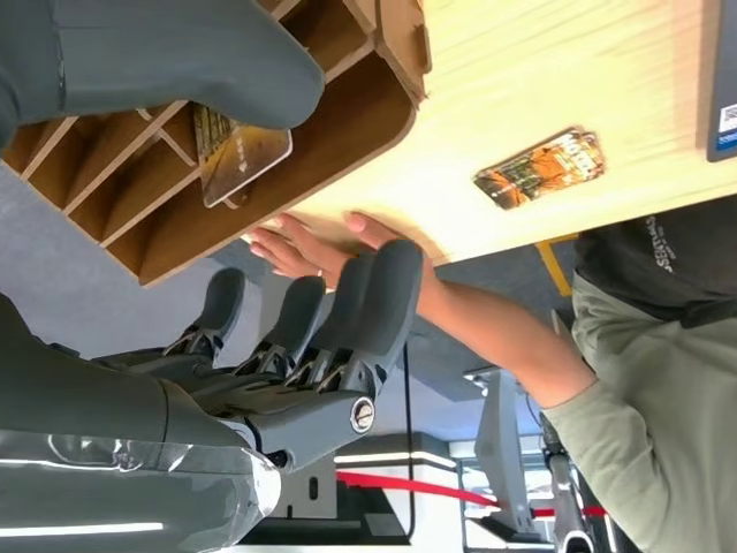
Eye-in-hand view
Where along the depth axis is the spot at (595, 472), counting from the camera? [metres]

0.656 m

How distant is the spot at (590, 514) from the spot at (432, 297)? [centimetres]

120.1 cm

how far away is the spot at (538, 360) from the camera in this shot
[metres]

0.603 m

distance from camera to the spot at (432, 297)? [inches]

20.9 in

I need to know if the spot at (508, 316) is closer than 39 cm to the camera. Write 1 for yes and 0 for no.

0

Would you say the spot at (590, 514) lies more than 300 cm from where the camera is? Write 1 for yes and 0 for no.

0

